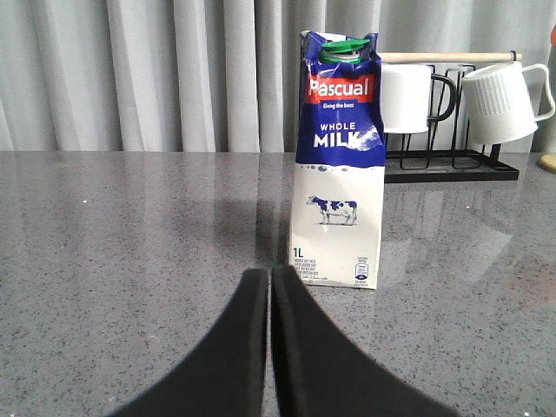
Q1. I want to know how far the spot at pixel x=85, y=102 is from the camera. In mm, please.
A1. Around 749 millimetres.

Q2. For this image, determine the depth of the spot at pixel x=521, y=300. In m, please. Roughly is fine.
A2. The depth is 0.34 metres.

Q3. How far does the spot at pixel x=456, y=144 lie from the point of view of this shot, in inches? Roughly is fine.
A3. 29 inches.

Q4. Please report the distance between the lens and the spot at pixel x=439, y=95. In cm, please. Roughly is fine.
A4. I'd estimate 63 centimetres.

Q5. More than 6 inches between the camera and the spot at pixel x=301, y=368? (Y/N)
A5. N

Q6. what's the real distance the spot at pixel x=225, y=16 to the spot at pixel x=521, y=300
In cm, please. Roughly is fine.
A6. I'd say 59 centimetres.

